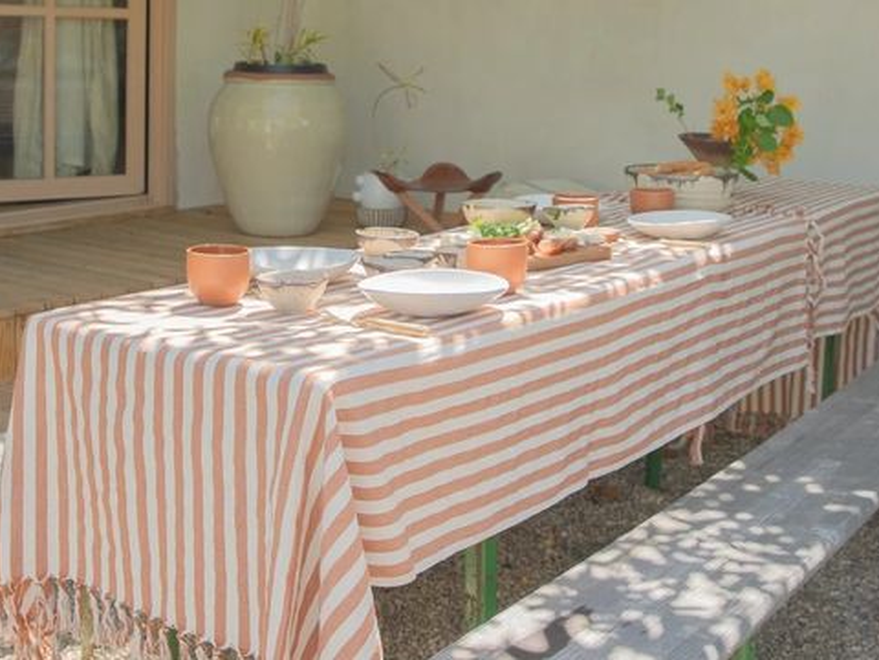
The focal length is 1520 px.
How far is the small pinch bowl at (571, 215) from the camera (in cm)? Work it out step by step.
Endpoints: (539, 217), (596, 217)
True span ≈ 13.4 cm
Span in pixels = 596 − 539 = 57 px
Depth = focal length × true span ÷ span in pixels = 1520 × 13.4 ÷ 57 = 357.3 cm
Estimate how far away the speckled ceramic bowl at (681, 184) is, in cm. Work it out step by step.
Endpoints: (625, 173), (736, 184)
True span ≈ 28.9 cm
Span in pixels = √((736 − 625)² + (184 − 173)²) = 112 px
Depth = focal length × true span ÷ span in pixels = 1520 × 28.9 ÷ 112 = 392.2 cm
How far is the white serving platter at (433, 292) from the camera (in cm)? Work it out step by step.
Endpoints: (359, 288), (508, 288)
True span ≈ 26.2 cm
Span in pixels = 508 − 359 = 149 px
Depth = focal length × true span ÷ span in pixels = 1520 × 26.2 ÷ 149 = 267.3 cm
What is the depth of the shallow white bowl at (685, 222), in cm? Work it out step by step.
Endpoints: (626, 220), (732, 220)
True span ≈ 25.0 cm
Span in pixels = 732 − 626 = 106 px
Depth = focal length × true span ÷ span in pixels = 1520 × 25.0 ÷ 106 = 358.5 cm
